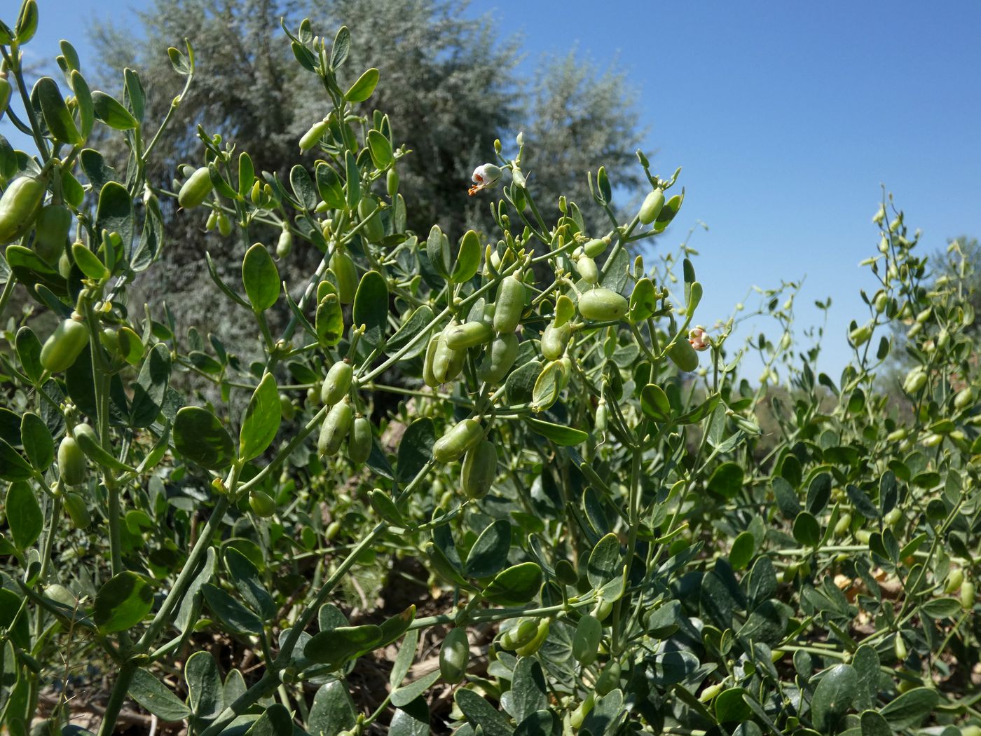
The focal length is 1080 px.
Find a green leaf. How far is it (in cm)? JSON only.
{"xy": [260, 419], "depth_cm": 39.1}
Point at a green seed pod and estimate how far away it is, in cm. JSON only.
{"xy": [478, 469], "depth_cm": 41.0}
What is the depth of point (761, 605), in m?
0.553
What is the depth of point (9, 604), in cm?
38.7
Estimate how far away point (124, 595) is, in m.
0.383
